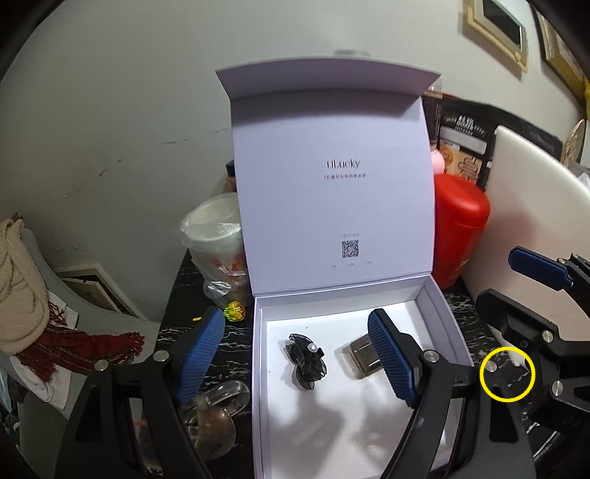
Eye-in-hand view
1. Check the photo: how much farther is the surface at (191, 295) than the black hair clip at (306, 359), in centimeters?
12.1
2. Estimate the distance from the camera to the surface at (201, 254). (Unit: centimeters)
24.2
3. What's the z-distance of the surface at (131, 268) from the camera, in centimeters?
56.3
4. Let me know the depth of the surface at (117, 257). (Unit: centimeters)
53.2
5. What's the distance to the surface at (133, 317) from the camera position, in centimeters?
60.8
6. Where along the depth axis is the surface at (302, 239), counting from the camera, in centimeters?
23.7
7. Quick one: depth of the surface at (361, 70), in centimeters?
16.2
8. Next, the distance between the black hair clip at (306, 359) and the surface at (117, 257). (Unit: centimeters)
64.2
